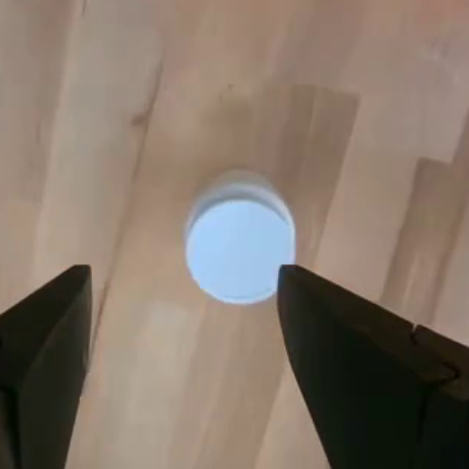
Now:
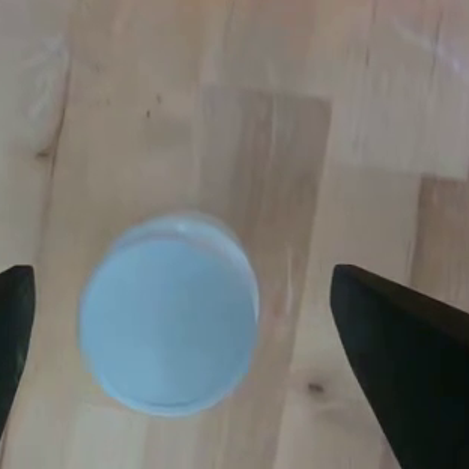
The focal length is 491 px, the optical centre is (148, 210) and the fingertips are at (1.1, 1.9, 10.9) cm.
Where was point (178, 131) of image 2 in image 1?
[242, 112]
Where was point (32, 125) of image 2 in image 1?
[132, 99]
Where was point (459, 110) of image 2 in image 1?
[453, 111]
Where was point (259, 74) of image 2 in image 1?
[309, 73]
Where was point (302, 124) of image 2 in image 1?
[336, 112]
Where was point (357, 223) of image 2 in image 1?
[367, 188]
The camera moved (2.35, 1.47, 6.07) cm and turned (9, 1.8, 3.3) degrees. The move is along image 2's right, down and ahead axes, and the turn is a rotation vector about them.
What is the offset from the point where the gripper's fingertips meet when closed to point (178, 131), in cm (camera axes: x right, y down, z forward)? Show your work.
Match in image 1: (242, 112)
Lens distortion: small
Corrected for the turn = (242, 112) rotated by (-9, -1.8, -3.3) degrees = (221, 186)
Shift in y = 186 - 131 = 55 px
Pixels from centre = 186 - 210 = -24 px
Depth = (focal length × move down - pixels from centre × move ahead) / shift = (491 × 1.47 - (-24) × 6.07) / 55 = (721.77 - (-145.68)) / 55 = 867.45 / 55 = 15.8 cm
Right of the camera = (x - centre x) × depth / focal length = (178 - 148) × 15.8 / 491 = 1.0 cm
Down from the camera = (y - centre y) × depth / focal length = (131 - 210) × 15.8 / 491 = -2.5 cm
From the fingertips = (right, down, depth) - fingertips = (1.0, -2.5, 15.8) - (1.1, 1.9, 10.9) = (-0.1, -4.4, 4.9) cm
Would closing now pinch that exact spot? no
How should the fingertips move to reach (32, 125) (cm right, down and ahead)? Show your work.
Match in image 1: (132, 99)
Lens distortion: small
Corrected for the turn = (132, 99) rotated by (-9, -1.8, -3.3) degrees = (113, 179)
Shift in x = 113 - 32 = 81 px
Pixels from centre = 113 - 148 = -35 px
Depth = (focal length × move right - pixels from centre × move ahead) / shift = (491 × 2.35 - (-35) × 6.07) / 81 = (1153.85 - (-212.45)) / 81 = 1366.3 / 81 = 16.9 cm
Right of the camera = (x - centre x) × depth / focal length = (32 - 148) × 16.9 / 491 = -4.0 cm
Down from the camera = (y - centre y) × depth / focal length = (125 - 210) × 16.9 / 491 = -2.9 cm
From the fingertips = (right, down, depth) - fingertips = (-4.0, -2.9, 16.9) - (1.1, 1.9, 10.9) = (-5.1, -4.8, 6.0) cm
Would closing now pinch that exact spot? no
